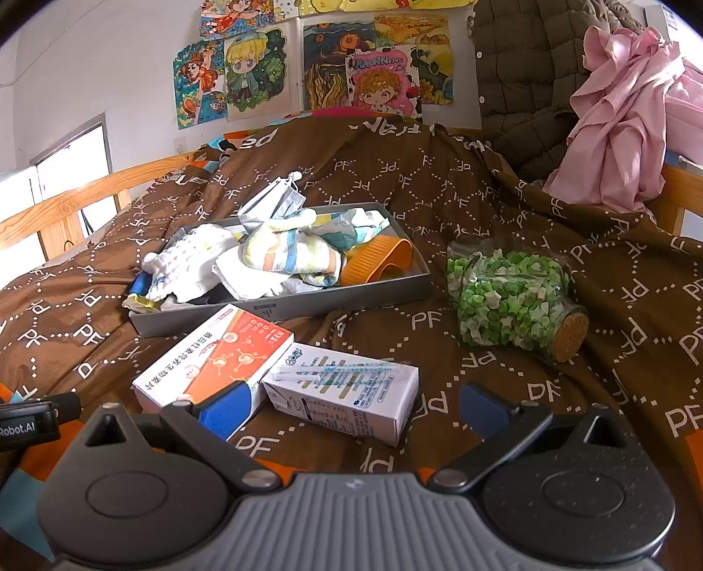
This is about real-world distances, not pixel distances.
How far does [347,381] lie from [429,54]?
1.151 meters

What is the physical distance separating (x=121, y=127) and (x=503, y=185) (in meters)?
1.626

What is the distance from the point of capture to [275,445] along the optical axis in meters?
0.223

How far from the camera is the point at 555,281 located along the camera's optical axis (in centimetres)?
26.1

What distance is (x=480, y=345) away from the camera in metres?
0.288

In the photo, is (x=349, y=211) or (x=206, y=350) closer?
(x=206, y=350)

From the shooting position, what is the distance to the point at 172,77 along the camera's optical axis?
0.961m

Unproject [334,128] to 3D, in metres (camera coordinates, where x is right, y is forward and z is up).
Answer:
(-0.049, 0.682, 0.414)

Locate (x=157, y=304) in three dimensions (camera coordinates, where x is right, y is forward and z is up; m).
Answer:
(-0.229, 0.327, 0.002)

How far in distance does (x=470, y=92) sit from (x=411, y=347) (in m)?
1.063

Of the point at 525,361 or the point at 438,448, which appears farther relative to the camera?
the point at 525,361

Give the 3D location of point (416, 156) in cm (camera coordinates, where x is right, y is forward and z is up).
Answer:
(12.3, 60.5, 30.3)

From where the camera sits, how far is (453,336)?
301mm

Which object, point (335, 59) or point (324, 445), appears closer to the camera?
point (324, 445)

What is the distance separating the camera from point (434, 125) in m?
0.675

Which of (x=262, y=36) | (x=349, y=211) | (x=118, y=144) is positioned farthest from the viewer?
(x=118, y=144)

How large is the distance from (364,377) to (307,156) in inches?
21.94

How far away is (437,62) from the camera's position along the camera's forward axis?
87.7 centimetres

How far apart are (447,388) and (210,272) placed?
0.908ft

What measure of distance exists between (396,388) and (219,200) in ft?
1.802

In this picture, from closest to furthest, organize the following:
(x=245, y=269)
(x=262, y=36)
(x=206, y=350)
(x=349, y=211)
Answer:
1. (x=206, y=350)
2. (x=245, y=269)
3. (x=349, y=211)
4. (x=262, y=36)

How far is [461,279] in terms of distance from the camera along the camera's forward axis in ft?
1.000

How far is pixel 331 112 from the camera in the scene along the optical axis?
74.5 cm
